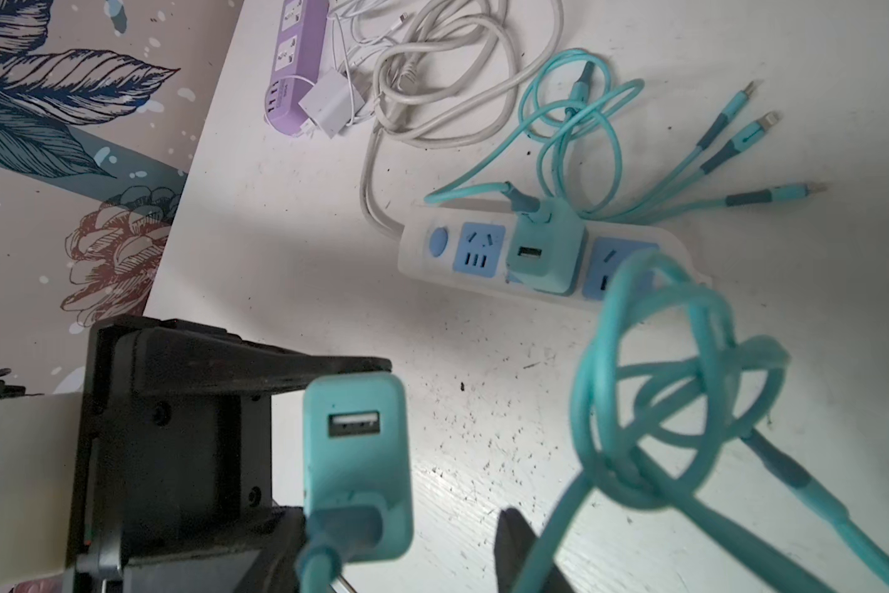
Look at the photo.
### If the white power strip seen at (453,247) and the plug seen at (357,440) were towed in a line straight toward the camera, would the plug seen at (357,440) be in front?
yes

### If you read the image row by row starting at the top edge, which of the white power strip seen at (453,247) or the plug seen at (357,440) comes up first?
the white power strip

